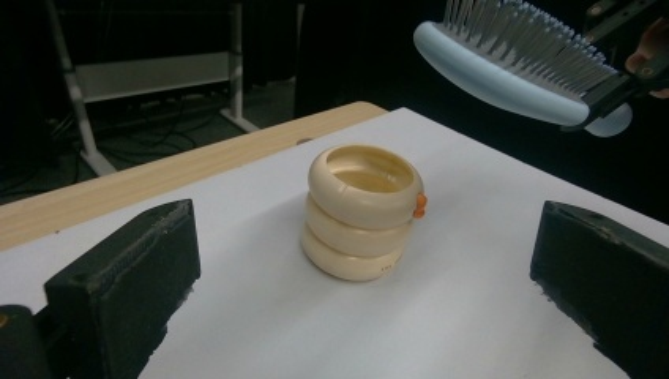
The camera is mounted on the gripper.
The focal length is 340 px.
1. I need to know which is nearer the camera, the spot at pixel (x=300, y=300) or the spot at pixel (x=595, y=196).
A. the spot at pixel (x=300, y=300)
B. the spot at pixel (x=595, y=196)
A. the spot at pixel (x=300, y=300)
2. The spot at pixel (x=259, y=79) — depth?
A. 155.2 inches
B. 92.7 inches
B. 92.7 inches
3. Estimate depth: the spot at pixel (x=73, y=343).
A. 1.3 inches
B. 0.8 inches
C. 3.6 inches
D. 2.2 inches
D. 2.2 inches
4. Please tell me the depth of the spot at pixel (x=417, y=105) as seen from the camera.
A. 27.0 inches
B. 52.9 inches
B. 52.9 inches
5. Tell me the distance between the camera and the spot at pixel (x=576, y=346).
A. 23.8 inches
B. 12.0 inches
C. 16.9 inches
B. 12.0 inches
